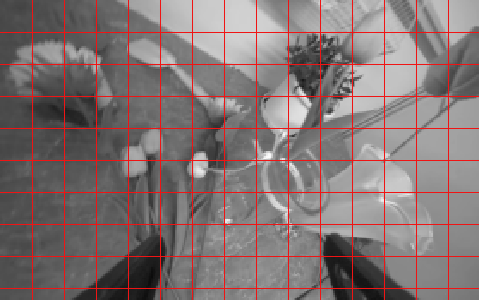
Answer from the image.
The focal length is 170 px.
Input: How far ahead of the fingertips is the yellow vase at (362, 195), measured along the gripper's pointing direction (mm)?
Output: 111
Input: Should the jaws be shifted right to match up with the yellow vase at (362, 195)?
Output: yes
